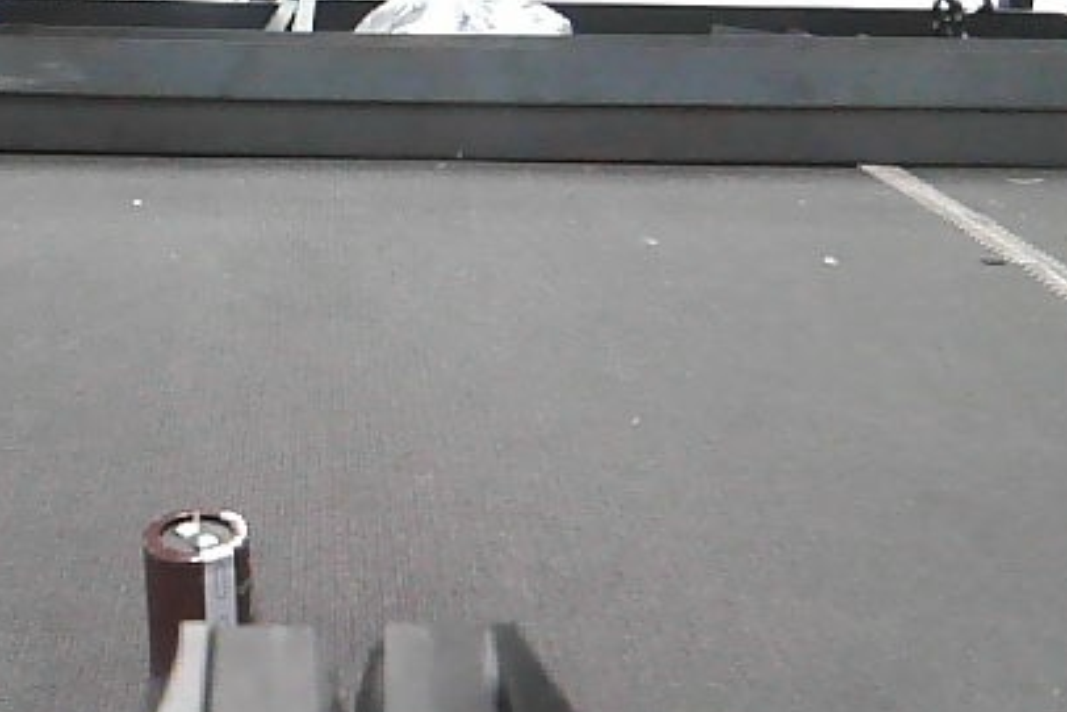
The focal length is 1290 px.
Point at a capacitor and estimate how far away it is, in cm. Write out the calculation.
Location: (195, 587)
Edges: (145, 596), (250, 591)
Apparent size = √((250 − 145)² + (596 − 591)²) = 105 px
Actual size ≈ 2.9 cm
Depth = focal length × actual size ÷ apparent size = 1290 × 2.9 ÷ 105 = 35.6 cm
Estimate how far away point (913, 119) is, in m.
0.888
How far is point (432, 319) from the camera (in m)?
0.622
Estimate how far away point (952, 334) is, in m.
0.613
